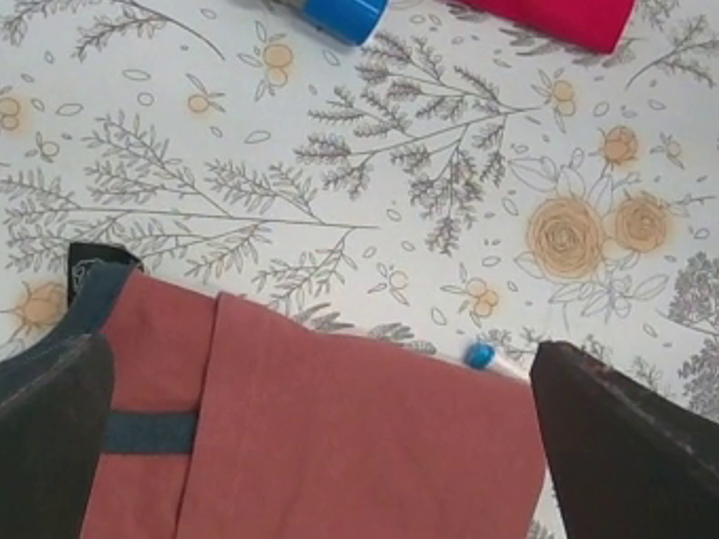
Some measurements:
### distance camera the surface at (83, 415)
Its depth is about 13.5 centimetres.

### In three-dimensional space, how far apart are the surface at (81, 9) and the surface at (292, 370)?
I get 17.9 centimetres.

### Which is the closer of the two, the surface at (612, 482) or the surface at (62, 159)?
The surface at (612, 482) is nearer.

### From the camera, how far is the surface at (292, 370)?
32.7 centimetres, roughly.

### How far into the scene is the surface at (81, 9), counting from the camera?
Maybe 34.9 centimetres.

### What's the camera depth reading for the surface at (352, 337)?
34.3 centimetres.

### Tell me the distance from the viewpoint to the surface at (453, 288).
About 37.5 centimetres.

### how far the surface at (83, 415) from the surface at (612, 482)
8.2 centimetres

